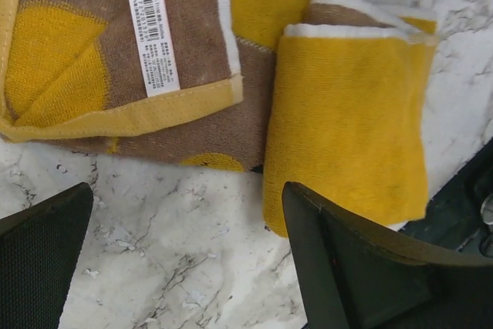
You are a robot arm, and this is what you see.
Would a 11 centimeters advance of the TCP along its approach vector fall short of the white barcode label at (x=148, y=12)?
nope

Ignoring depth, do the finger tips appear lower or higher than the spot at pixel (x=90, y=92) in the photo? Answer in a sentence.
The finger tips are lower in the photo.

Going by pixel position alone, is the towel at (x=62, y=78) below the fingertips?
Nope.

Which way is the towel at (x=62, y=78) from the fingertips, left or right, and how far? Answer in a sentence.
Centering the tool tip on the towel at (x=62, y=78) calls for a sideways translation of 5.7 centimeters left.

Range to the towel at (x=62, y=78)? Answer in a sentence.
The towel at (x=62, y=78) appears at a camera distance of 15.4 centimeters.

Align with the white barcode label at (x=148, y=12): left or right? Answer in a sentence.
To grasp the white barcode label at (x=148, y=12), the jaws have to slide left.

